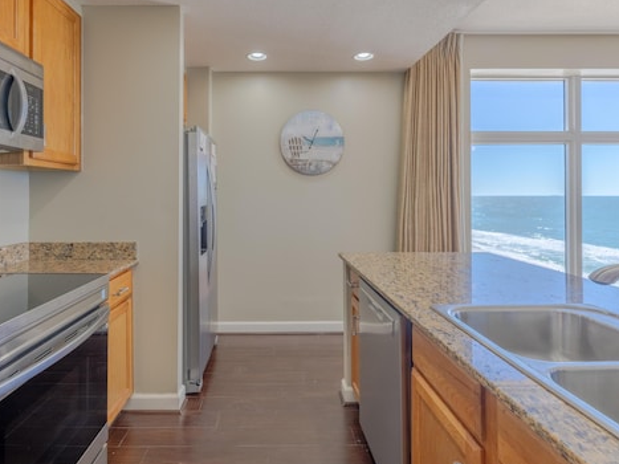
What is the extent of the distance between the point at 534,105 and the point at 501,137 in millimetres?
466

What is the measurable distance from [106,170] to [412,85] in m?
2.72

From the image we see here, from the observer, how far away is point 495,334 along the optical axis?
140cm

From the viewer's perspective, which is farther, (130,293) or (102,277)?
(130,293)

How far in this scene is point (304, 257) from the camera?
3.85 meters

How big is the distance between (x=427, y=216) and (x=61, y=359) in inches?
120

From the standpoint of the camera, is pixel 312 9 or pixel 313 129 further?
pixel 313 129

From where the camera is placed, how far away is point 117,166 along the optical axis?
2346mm

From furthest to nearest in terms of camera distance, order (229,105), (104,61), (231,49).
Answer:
(229,105), (231,49), (104,61)

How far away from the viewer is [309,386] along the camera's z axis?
8.99ft

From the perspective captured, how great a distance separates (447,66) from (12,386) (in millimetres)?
3742

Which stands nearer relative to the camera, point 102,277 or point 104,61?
point 102,277

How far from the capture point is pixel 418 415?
1.33 m

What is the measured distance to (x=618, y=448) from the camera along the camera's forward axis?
2.06 feet

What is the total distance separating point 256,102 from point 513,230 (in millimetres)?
2804

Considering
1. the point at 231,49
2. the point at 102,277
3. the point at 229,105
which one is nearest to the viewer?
the point at 102,277

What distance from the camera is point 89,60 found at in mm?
2303

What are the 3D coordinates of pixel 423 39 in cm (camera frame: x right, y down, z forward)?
(84, -144, 296)

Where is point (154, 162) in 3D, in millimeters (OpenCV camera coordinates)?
(-948, -427, 2361)

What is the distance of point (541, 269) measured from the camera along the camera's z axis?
84.6 inches

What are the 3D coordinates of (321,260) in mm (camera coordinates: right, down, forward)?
(106, 267, 3859)

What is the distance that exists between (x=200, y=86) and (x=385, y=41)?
5.49 ft

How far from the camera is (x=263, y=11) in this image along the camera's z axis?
8.05 ft
